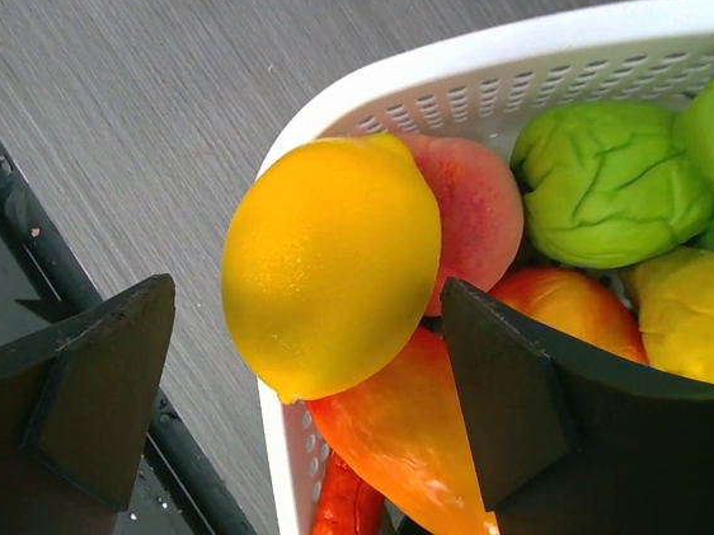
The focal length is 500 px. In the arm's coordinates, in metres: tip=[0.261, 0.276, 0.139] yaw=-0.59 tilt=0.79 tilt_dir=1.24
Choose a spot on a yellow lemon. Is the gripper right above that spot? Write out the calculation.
Yellow lemon: pixel (332, 262)
Spot straight below the gripper: (305, 289)
Error right in the picture ~ 0.011 m
Error up in the picture ~ 0.011 m
Picture right, in the arm's axes = (cos(yaw), sin(yaw)) = (cos(-0.59), sin(-0.59)) = (0.831, -0.556)
Picture up, in the arm's axes = (-sin(yaw), cos(yaw)) = (0.556, 0.831)
Move = error right * picture right + error up * picture up = 0.011 * (0.831, -0.556) + 0.011 * (0.556, 0.831) = (0.015, 0.003) m
Goal = tip + move = (0.261, 0.276) + (0.015, 0.003) = (0.276, 0.279) m
Length of the move = sqrt(0.015**2 + 0.003**2) = 0.015 m
Lined up (within 0.02 m)? 0.015 < 0.02, so yes
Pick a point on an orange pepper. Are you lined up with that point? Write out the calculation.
Orange pepper: pixel (428, 432)
Spot straight below the gripper: (305, 289)
Error right in the picture ~ 0.038 m
Error up in the picture ~ -0.047 m
Picture right, in the arm's axes = (cos(yaw), sin(yaw)) = (cos(-0.59), sin(-0.59)) = (0.831, -0.556)
Picture up, in the arm's axes = (-sin(yaw), cos(yaw)) = (0.556, 0.831)
Move = error right * picture right + error up * picture up = 0.038 * (0.831, -0.556) + (-0.047) * (0.556, 0.831) = (0.005, -0.060) m
Goal = tip + move = (0.261, 0.276) + (0.005, -0.060) = (0.266, 0.216) m
Length of the move = sqrt(0.005**2 + (-0.060)**2) = 0.060 m
Lined up (within 0.02 m)? 0.060 >= 0.02, so no
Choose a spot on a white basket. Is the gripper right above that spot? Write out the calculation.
White basket: pixel (465, 65)
Spot straight below the gripper: (305, 289)
Error right in the picture ~ 0.045 m
Error up in the picture ~ 0.070 m
Picture right, in the arm's axes = (cos(yaw), sin(yaw)) = (cos(-0.59), sin(-0.59)) = (0.831, -0.556)
Picture up, in the arm's axes = (-sin(yaw), cos(yaw)) = (0.556, 0.831)
Move = error right * picture right + error up * picture up = 0.045 * (0.831, -0.556) + 0.070 * (0.556, 0.831) = (0.076, 0.033) m
Goal = tip + move = (0.261, 0.276) + (0.076, 0.033) = (0.337, 0.309) m
Length of the move = sqrt(0.076**2 + 0.033**2) = 0.083 m
Lined up (within 0.02 m)? 0.083 >= 0.02, so no
